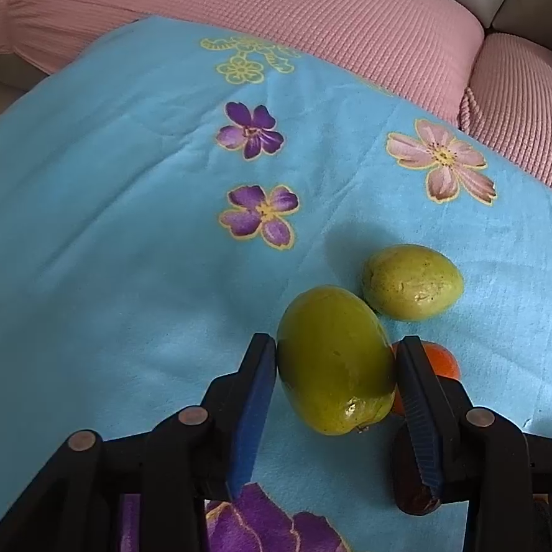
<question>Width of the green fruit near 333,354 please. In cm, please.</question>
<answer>3.5 cm</answer>
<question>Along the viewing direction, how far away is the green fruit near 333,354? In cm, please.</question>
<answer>11.1 cm</answer>
